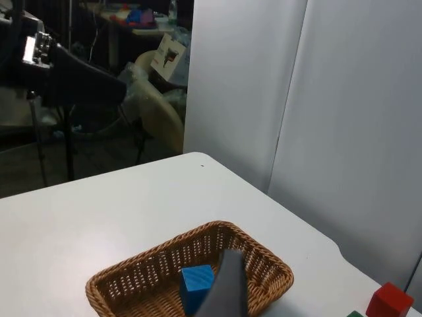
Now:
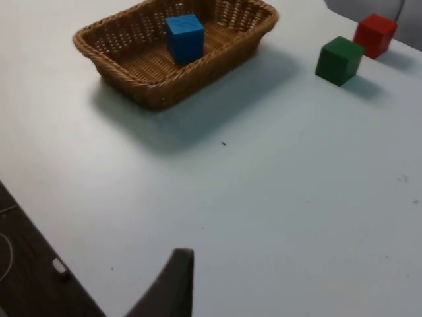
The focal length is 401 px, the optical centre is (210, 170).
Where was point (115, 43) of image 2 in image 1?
[128, 285]
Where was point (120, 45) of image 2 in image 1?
[132, 287]
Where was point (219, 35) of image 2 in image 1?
hidden
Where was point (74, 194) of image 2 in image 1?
out of view
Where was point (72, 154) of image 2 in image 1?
out of view
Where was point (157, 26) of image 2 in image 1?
[172, 265]
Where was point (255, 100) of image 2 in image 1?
out of view
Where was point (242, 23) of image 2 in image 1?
[256, 272]
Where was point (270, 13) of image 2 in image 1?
[285, 274]
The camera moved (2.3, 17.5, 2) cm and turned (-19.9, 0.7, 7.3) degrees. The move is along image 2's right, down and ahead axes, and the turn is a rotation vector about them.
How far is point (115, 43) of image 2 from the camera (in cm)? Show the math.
Match in image 1: (128, 285)
Lens distortion: small
With the camera's turn undone = (128, 285) rotated by (19.9, -0.7, -7.3) degrees = (132, 152)
Parallax in y = 152 - 43 = 109 px
Pixels from centre = 152 - 170 = -18 px
Depth = (focal length * move down - pixels from centre * move ahead) / parallax = (401 * 17.5 - (-18) * 2) / 109 = (7017.5 - (-36)) / 109 = 7053.5 / 109 = 64.7 cm
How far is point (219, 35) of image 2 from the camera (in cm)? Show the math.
Match in image 1: hidden, so can't triangulate
Estimated depth: about 72.0 cm
